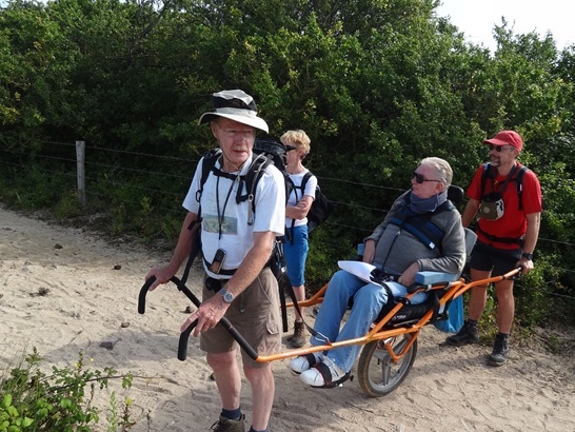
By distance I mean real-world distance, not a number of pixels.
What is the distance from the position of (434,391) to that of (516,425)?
2.11 ft

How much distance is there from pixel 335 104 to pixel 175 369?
4486 mm

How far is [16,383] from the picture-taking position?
3168mm

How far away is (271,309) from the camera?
2929 millimetres

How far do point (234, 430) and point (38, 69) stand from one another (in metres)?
9.07

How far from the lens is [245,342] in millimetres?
2625

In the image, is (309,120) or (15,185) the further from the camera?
(15,185)

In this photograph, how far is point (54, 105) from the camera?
9817 millimetres

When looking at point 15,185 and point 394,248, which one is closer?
point 394,248

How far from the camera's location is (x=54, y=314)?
5.26 metres

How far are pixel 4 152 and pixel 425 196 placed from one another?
10020 millimetres

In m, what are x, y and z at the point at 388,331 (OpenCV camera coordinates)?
(0.68, 0.78, 3.56)

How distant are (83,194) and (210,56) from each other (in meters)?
3.16

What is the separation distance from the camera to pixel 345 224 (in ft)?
23.5

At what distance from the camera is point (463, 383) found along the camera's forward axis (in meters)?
4.35

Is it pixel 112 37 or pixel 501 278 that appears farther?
pixel 112 37

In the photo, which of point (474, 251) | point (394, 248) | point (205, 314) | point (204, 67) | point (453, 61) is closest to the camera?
point (205, 314)

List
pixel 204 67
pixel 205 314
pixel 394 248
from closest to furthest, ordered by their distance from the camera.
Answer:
1. pixel 205 314
2. pixel 394 248
3. pixel 204 67

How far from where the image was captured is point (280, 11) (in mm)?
8449

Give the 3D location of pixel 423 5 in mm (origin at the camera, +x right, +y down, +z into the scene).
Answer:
(2440, -3759, 9389)

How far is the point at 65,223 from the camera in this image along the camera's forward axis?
845cm

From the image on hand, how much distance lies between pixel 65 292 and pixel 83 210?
11.0 ft

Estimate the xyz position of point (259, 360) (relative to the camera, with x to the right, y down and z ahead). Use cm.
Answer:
(-14, 75, 276)
